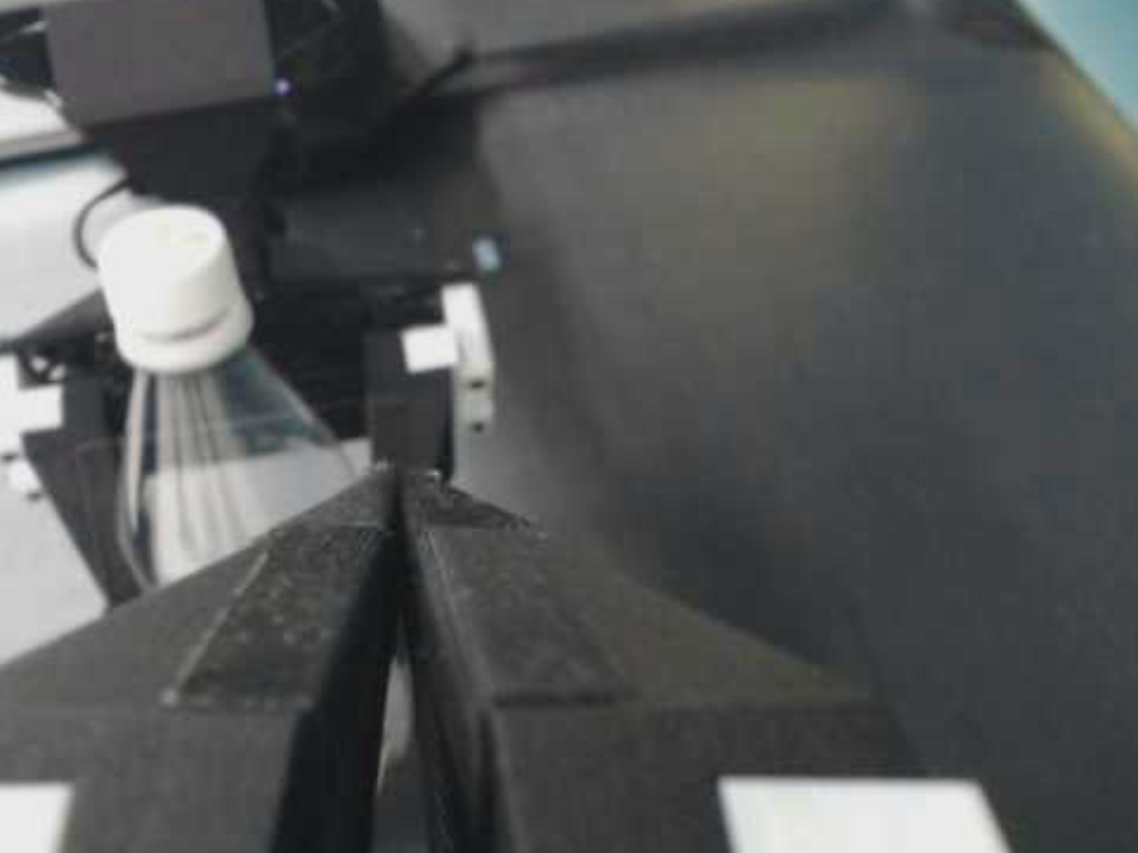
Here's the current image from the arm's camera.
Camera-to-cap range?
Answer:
355mm, roughly.
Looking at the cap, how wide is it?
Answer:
I'd say 32mm.
